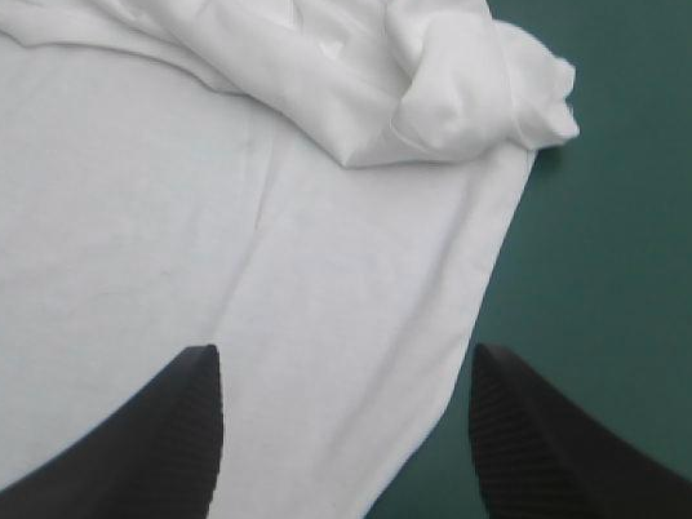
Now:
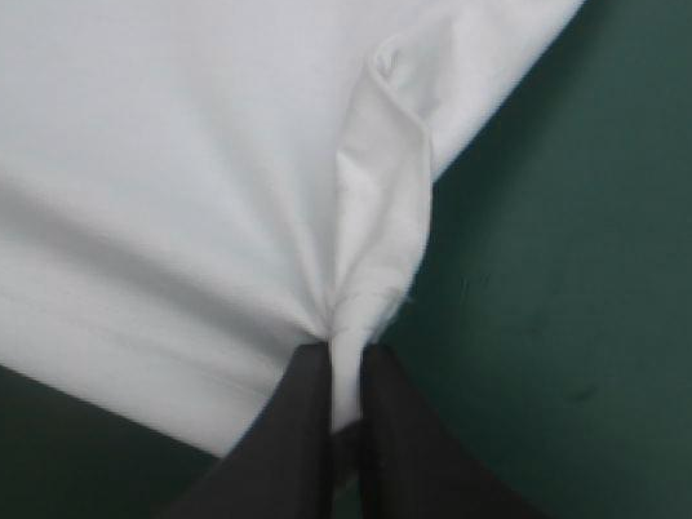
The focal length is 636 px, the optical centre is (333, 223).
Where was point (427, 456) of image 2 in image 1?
on the gripper
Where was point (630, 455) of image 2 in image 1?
out of view
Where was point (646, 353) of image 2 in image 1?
out of view
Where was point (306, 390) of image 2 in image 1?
on the gripper
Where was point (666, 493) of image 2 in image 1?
out of view
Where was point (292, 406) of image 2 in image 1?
on the gripper
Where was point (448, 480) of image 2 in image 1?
on the gripper
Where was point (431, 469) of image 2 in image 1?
on the gripper
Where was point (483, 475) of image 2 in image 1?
on the gripper
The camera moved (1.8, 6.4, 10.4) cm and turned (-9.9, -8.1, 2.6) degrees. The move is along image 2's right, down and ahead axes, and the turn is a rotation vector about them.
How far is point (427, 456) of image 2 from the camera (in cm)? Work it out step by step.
In image 1: it moves with the camera, so can't triangulate
Depth: about 8.1 cm
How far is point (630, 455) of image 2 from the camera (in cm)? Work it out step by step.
In image 1: out of view, so can't triangulate
Depth: about 18.0 cm
